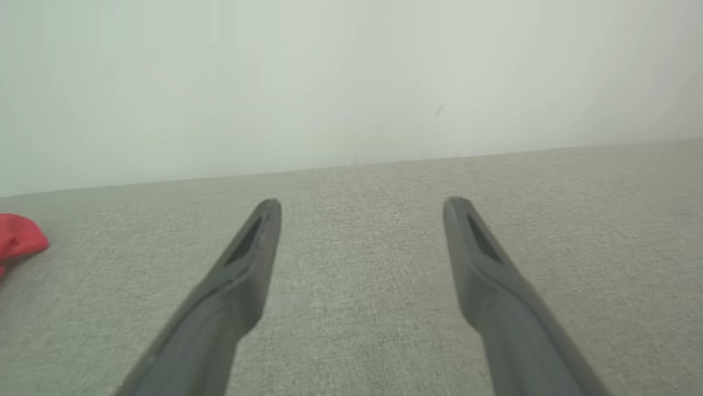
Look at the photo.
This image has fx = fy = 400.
Is it the case that point (x=633, y=41) lies farther from the camera than point (x=621, y=334)? True or false?
Answer: True
depth of point (x=386, y=155)
(Unit: inches)
Answer: 22.6 in.
Between point (x=78, y=147) and point (x=677, y=335), which is further from where the shot was taken?
Answer: It would be point (x=78, y=147).
Please report the distance between the lens and point (x=182, y=188). (Unit: inches)
Answer: 14.0 in or so.
please estimate depth for point (x=629, y=166)
(Unit: inches)
Answer: Maybe 15.2 in.
What's the as-the-crow-flies distance from point (x=633, y=41) to point (x=621, y=334) (inches)?
Answer: ~21.5 in
